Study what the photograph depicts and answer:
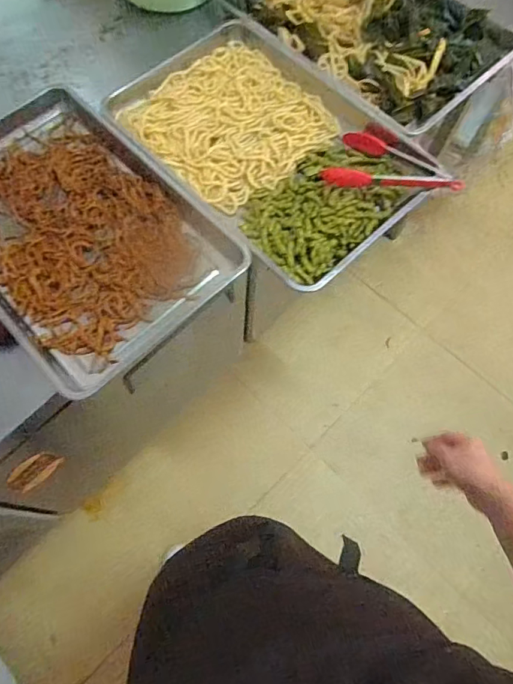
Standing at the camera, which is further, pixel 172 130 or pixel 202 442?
pixel 202 442

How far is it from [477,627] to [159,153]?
1.252m

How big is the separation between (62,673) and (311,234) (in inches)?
46.65

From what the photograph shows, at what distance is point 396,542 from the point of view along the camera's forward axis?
1.256m

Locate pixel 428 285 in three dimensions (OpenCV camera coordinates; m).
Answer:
(0.566, -0.184, 1.619)

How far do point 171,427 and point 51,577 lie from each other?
49.6cm

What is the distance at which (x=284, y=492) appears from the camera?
4.471 ft

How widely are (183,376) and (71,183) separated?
0.695 metres

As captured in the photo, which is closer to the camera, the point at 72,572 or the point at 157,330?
the point at 157,330

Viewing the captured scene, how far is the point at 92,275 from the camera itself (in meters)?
0.783

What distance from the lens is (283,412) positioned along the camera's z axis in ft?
4.677

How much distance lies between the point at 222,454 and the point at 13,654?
71.5cm

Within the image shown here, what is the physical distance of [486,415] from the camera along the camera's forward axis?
1395 mm

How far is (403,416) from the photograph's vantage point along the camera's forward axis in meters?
1.394

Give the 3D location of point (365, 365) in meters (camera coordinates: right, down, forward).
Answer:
(0.329, 0.076, 1.465)

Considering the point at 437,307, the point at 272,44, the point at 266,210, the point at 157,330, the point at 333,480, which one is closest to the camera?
the point at 157,330

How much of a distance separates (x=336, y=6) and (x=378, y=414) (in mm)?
998

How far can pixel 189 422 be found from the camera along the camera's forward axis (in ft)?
4.572

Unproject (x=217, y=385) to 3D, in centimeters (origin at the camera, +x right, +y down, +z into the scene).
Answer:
(-11.9, 13.6, 142.1)

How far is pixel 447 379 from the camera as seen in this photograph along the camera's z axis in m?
1.456

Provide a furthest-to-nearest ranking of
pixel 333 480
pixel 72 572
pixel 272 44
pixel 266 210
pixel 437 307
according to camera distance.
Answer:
pixel 437 307 > pixel 333 480 > pixel 72 572 > pixel 272 44 > pixel 266 210

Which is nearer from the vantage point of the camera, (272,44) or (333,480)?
(272,44)

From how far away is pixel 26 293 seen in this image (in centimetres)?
75.5
